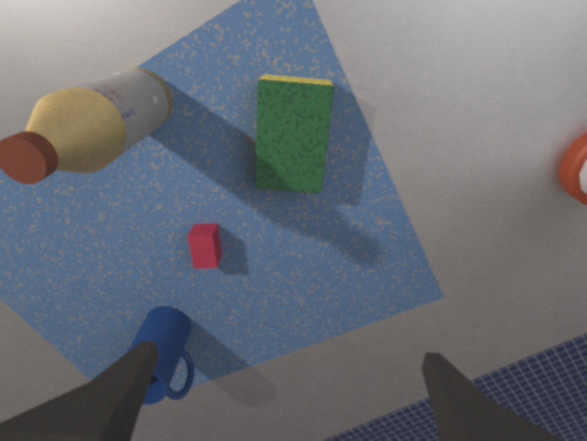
the mug at (170, 346) observed depth (cm) ... 48.6
3D dist the block at (204, 245) to the mug at (170, 346) (cm) ... 14.4
camera depth of the sponge at (292, 132) (cm) ... 37.6
est. distance the bottle at (86, 126) to the sponge at (292, 132) (cm) ... 18.1
